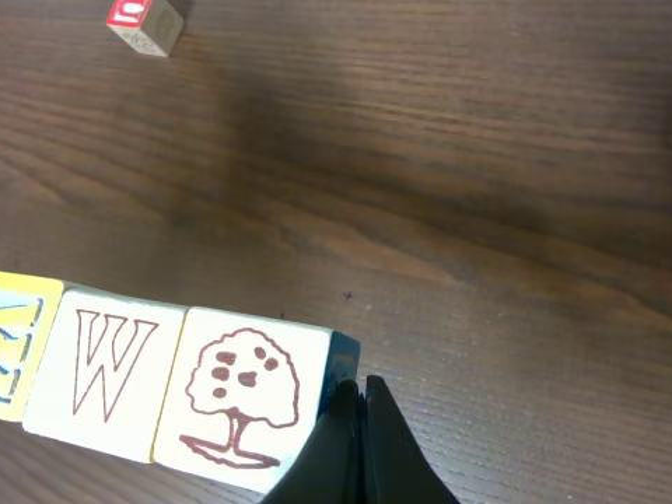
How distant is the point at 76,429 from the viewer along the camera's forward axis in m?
0.089

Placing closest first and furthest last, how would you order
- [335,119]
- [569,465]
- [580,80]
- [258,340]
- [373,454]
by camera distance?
[373,454] < [258,340] < [569,465] < [580,80] < [335,119]

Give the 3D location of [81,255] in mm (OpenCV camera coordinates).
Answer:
(-163, 2, 294)

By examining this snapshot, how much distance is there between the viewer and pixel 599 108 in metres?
0.217

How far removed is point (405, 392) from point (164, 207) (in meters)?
0.181

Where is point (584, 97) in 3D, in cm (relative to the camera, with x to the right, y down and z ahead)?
(12.4, -7.7, 22.1)

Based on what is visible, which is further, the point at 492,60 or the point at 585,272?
the point at 492,60

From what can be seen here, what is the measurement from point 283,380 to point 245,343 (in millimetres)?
10

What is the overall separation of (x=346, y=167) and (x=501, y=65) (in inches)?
3.88

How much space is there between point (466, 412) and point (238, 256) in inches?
5.71

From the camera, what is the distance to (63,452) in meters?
0.266

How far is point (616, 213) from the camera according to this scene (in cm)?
20.5

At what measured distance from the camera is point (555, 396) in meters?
0.196

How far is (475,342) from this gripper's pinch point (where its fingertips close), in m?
0.132

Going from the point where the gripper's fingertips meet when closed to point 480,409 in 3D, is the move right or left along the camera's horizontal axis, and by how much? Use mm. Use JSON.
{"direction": "right", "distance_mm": 63}

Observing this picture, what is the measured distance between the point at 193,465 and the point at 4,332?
0.053 m

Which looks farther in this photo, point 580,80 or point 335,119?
point 335,119

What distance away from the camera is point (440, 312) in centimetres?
21.9

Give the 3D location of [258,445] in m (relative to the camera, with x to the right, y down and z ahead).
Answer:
(-0.013, 0.034, 0.080)

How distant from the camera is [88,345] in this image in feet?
0.303

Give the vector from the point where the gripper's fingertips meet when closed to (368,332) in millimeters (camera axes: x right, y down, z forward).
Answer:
(14, 6, 133)

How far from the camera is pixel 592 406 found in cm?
19.1

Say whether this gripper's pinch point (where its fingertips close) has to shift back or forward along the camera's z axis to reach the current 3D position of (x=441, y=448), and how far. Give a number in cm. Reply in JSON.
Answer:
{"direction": "forward", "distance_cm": 11.1}

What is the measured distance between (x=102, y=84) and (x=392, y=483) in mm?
350

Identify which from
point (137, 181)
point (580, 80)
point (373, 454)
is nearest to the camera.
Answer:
point (373, 454)

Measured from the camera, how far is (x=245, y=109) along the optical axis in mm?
281

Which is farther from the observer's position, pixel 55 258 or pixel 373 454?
pixel 55 258
